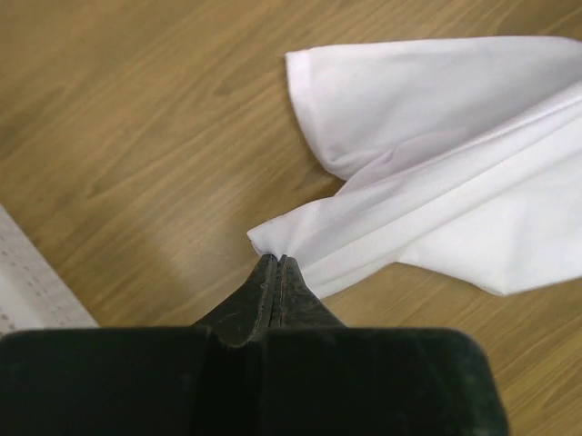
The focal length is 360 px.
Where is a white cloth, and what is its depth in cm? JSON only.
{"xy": [451, 136], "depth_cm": 26.3}
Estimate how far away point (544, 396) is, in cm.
31.4
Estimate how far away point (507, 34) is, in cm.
28.0
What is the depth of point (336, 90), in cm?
26.6
